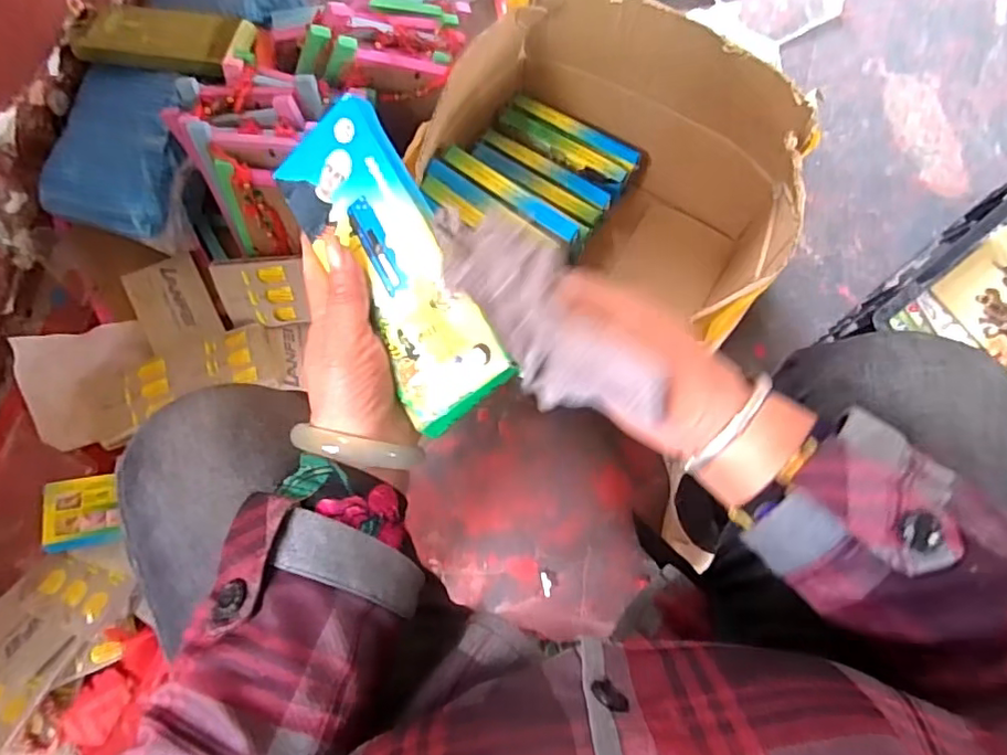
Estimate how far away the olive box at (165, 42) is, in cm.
76.7
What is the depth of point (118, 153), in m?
0.732
